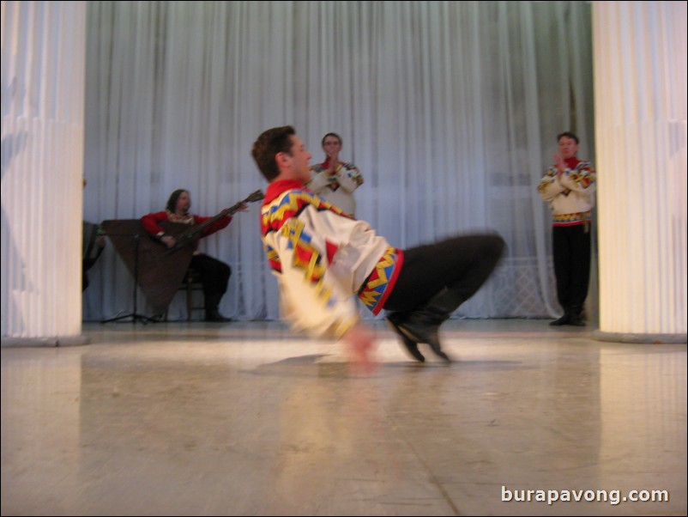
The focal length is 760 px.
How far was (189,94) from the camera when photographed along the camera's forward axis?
629 centimetres

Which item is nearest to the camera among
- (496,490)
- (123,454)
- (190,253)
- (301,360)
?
(496,490)

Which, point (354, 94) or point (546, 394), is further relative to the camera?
point (354, 94)

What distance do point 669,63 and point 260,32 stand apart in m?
3.83

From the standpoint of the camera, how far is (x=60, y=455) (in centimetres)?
134

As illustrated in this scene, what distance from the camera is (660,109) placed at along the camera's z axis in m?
3.36

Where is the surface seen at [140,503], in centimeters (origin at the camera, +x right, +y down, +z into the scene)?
(-29, 35, 108)

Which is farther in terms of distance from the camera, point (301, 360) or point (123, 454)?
point (301, 360)

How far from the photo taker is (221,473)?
47.9 inches

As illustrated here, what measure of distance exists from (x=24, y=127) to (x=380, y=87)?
342 centimetres

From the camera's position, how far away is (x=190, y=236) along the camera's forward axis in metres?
5.62

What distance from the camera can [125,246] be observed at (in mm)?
5828

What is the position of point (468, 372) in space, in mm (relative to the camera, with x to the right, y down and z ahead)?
(401, 365, 2443)

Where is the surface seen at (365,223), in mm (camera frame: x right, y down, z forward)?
(71, -117, 2566)

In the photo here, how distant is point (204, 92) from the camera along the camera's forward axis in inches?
248

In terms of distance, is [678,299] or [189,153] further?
[189,153]

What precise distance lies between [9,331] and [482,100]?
165 inches

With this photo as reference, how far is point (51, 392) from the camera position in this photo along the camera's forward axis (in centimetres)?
208

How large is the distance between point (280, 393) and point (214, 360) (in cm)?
93

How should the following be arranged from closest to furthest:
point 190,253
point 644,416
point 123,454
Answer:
1. point 123,454
2. point 644,416
3. point 190,253

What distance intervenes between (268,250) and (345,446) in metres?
1.27

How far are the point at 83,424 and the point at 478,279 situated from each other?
4.81 ft

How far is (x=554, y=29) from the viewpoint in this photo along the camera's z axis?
6297mm
